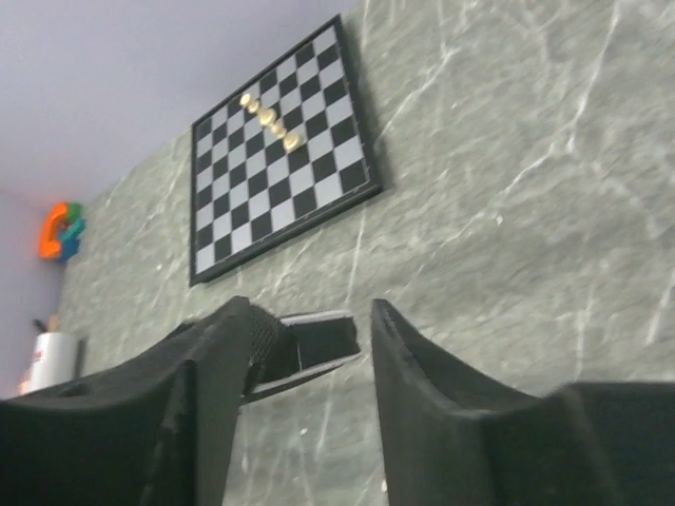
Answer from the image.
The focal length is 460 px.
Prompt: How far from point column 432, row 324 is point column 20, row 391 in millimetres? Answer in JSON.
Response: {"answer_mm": 809}

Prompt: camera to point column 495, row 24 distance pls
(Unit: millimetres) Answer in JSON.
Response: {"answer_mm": 513}

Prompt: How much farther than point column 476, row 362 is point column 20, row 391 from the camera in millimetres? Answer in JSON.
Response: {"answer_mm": 427}

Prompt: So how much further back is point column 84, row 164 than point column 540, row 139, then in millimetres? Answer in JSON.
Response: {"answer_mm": 459}

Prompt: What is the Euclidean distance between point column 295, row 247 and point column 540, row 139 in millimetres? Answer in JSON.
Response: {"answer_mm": 299}

